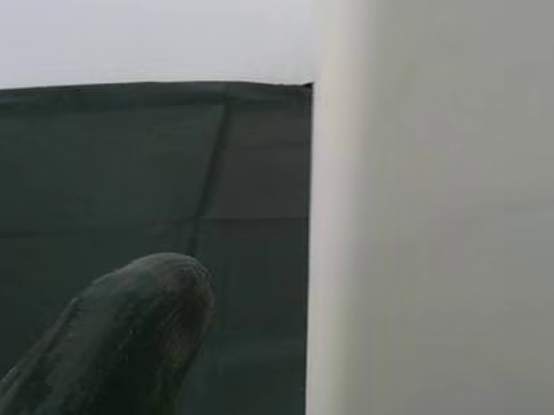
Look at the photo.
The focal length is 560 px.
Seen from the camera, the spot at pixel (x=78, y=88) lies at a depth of 57.1cm.
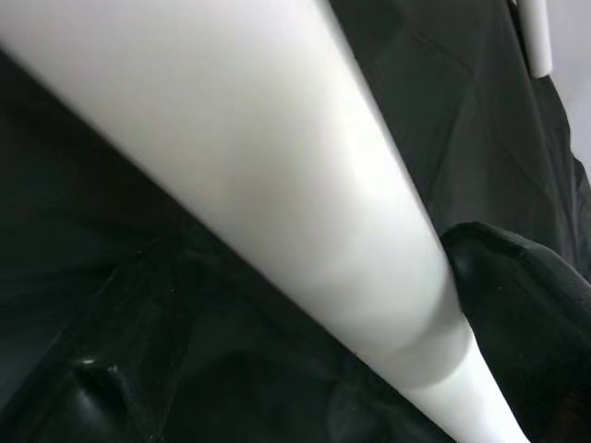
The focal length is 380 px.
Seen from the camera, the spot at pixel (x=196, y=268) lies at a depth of 8.6cm.
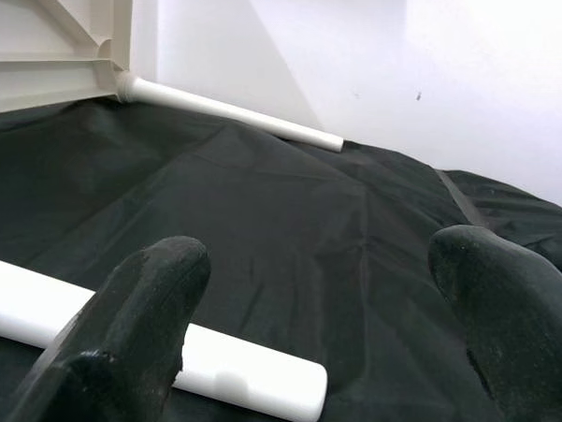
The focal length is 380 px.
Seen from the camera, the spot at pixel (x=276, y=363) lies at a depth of 16.7cm.
